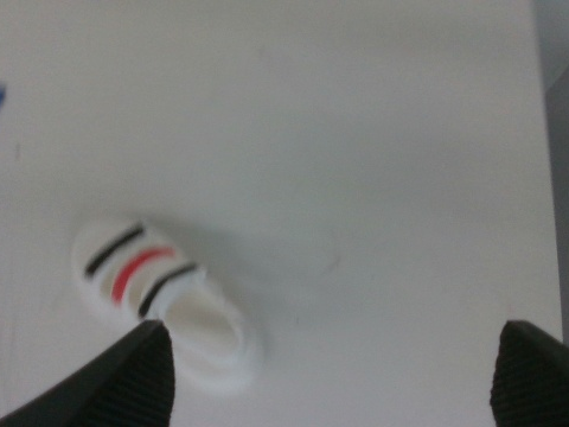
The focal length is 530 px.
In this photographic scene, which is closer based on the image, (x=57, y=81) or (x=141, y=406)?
(x=141, y=406)

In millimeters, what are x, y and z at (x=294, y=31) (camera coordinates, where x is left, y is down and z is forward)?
(-8, -149, 441)

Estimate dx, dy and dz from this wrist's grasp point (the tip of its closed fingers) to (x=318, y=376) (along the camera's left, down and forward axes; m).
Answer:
(-0.009, 0.064, 0.199)

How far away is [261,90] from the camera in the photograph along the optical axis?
1.342 feet

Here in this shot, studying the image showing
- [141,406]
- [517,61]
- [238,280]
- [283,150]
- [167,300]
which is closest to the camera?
[141,406]

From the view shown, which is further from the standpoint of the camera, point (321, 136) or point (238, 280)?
point (321, 136)

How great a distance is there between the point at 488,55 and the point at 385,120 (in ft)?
0.403

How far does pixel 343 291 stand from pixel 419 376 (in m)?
0.069

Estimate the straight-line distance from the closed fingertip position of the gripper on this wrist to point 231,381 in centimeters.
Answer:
20.7

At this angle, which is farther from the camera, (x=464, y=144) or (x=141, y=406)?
(x=464, y=144)

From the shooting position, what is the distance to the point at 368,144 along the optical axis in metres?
0.399

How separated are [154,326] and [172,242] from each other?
237 mm

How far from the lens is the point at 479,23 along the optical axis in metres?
0.470

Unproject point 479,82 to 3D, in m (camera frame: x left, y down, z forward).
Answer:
(-0.160, -0.108, 0.438)

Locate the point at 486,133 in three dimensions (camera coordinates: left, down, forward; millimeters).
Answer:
(-158, -62, 415)

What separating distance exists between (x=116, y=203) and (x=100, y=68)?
0.115 metres

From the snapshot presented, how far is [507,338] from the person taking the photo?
0.110 m

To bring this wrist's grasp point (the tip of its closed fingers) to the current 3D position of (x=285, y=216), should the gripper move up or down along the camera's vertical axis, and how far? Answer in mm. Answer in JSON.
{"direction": "up", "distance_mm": 31}

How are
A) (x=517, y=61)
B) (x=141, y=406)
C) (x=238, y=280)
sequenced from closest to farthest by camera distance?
(x=141, y=406)
(x=238, y=280)
(x=517, y=61)

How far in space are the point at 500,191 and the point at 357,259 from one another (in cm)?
12.6

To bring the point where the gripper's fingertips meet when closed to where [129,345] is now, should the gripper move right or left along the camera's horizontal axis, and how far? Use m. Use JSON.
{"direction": "left", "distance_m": 0.040}

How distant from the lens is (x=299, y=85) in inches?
16.37

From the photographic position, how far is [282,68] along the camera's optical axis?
422 mm

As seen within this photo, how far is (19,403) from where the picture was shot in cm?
29.5

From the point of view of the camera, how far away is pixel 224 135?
38.8cm

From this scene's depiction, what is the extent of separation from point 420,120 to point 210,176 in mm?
169

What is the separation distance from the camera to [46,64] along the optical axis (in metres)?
0.399
